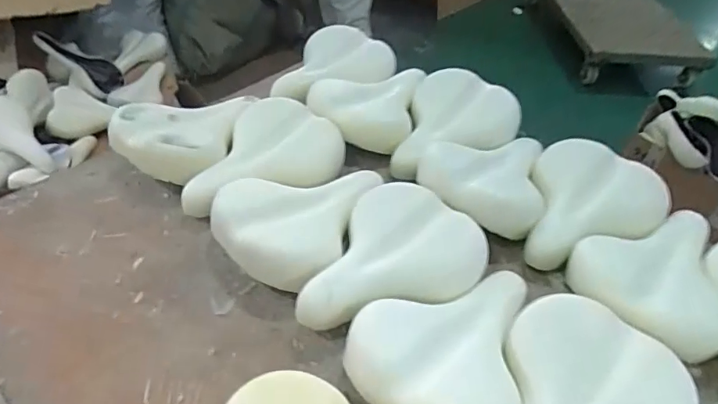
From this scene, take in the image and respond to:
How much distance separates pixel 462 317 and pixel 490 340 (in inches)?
1.62

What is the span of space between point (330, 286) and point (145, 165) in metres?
0.39

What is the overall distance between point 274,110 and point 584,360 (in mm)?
623

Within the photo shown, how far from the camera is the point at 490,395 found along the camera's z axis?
1.702 feet

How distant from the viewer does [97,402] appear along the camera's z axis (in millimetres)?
553

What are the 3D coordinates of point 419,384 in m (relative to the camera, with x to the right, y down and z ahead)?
(0.061, 0.182, 0.508)

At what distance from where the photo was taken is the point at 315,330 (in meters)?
0.64

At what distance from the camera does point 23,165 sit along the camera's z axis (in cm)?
126.0

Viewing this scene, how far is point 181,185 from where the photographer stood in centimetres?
78.6

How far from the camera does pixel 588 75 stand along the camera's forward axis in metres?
2.50

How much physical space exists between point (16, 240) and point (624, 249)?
830 millimetres

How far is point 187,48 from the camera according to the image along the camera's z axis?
7.039ft

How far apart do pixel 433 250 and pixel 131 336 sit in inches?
15.44

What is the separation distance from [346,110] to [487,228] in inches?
14.21

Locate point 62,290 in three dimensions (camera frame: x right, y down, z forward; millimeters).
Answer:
(-384, 115, 656)

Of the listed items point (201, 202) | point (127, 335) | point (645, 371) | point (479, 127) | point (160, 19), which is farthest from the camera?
point (160, 19)

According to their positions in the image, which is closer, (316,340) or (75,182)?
(316,340)

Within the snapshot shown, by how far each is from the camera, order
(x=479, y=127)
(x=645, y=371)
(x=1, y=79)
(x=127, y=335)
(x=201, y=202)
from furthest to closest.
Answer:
(x=1, y=79)
(x=479, y=127)
(x=201, y=202)
(x=127, y=335)
(x=645, y=371)

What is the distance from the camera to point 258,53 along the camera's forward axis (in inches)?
86.54

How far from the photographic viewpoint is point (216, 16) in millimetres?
2155

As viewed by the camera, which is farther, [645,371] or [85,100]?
[85,100]

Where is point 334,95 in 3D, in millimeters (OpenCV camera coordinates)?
(-46, -197, 945)

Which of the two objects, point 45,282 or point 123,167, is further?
point 123,167
